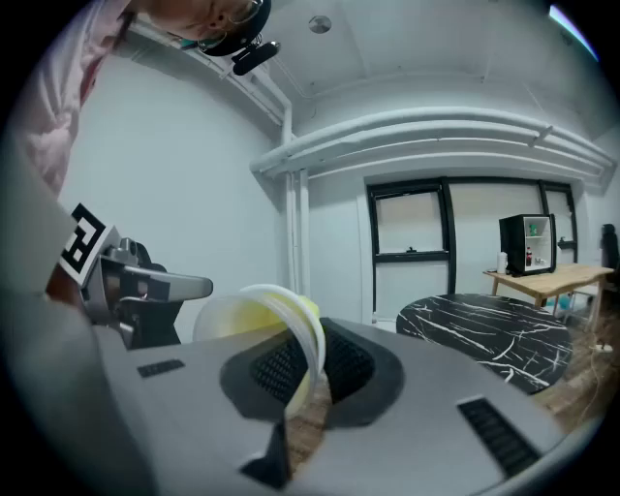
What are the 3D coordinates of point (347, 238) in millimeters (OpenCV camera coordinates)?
(363, -81, 1559)

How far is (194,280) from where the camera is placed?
0.456 feet

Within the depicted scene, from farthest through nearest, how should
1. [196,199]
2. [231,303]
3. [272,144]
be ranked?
[272,144]
[196,199]
[231,303]

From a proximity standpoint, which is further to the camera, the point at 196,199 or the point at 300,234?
the point at 300,234

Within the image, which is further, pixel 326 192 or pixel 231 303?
pixel 326 192

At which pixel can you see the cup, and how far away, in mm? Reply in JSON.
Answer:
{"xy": [255, 317], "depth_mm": 107}

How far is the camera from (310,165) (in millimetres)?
1476

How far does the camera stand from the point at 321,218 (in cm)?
169.7

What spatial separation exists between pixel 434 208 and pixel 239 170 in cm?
226.0

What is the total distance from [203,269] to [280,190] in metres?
1.402

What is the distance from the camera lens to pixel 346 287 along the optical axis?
1568mm

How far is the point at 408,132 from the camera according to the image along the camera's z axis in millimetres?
934

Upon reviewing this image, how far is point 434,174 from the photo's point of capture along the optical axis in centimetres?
125.2

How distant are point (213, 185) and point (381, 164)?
1.710 metres

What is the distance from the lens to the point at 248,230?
149.2 centimetres

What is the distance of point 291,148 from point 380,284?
70.98 inches

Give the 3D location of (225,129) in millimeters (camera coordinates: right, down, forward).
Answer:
(-962, -1269, 1178)

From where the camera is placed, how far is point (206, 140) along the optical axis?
1034 mm
